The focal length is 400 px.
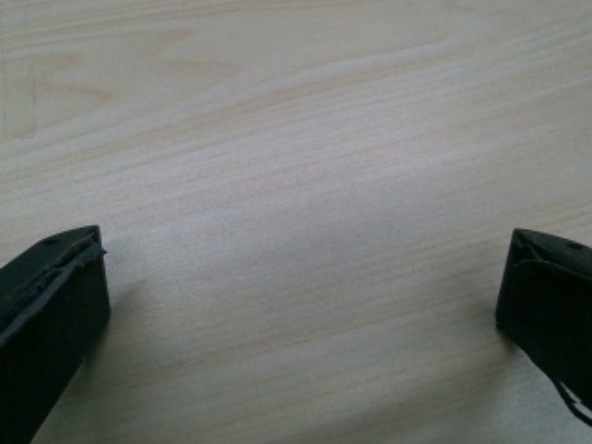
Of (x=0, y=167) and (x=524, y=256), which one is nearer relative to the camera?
(x=524, y=256)

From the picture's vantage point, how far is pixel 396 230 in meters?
0.112

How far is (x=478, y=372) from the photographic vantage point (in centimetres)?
9.6

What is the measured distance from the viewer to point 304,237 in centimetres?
10.8

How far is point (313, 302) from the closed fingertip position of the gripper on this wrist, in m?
0.018

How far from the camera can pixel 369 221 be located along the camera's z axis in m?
0.112

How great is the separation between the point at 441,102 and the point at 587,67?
2.24 inches

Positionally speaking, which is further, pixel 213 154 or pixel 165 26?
pixel 165 26

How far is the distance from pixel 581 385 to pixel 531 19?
0.457 feet

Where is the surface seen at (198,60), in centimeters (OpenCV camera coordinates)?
(-3.3, -5.6, 13.5)

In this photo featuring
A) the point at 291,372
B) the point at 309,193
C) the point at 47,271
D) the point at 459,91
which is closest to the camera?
the point at 47,271

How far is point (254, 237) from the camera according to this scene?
0.107 meters

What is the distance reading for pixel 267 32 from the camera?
0.144 metres

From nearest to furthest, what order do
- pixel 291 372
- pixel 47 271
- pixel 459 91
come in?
1. pixel 47 271
2. pixel 291 372
3. pixel 459 91

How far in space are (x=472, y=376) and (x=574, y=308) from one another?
0.109 ft

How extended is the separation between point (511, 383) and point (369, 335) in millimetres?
34

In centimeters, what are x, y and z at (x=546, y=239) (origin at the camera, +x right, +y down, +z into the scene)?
(4.9, 0.3, 8.2)

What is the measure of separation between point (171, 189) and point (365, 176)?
0.056 m

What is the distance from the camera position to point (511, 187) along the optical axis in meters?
0.121

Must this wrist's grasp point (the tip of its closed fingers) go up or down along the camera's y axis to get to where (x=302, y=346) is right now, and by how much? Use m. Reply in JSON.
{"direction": "down", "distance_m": 0.022}

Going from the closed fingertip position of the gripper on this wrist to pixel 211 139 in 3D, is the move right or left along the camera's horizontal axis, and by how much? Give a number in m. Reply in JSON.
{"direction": "left", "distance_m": 0.027}

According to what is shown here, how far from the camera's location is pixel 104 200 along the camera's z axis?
108 mm

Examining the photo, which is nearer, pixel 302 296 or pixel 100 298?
pixel 100 298

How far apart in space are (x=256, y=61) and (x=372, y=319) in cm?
9.3

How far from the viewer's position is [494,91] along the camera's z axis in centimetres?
13.8

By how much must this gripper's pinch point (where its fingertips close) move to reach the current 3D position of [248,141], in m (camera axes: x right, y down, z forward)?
(-0.016, -0.032, 0.007)

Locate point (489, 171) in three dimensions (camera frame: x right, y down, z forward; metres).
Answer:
(0.057, -0.015, 0.123)
